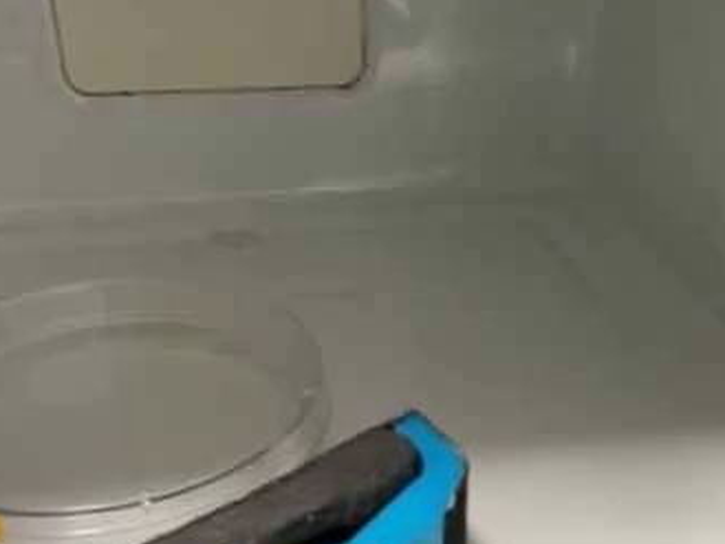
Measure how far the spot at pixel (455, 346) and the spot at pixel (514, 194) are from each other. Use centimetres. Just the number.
8.3
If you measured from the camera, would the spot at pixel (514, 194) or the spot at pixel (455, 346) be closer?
spot at pixel (455, 346)
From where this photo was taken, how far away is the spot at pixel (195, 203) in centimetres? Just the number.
29.1
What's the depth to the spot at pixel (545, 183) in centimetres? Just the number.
30.4
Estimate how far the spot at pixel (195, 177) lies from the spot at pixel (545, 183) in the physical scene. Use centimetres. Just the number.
10.5
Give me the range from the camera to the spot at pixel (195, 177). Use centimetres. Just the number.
29.1
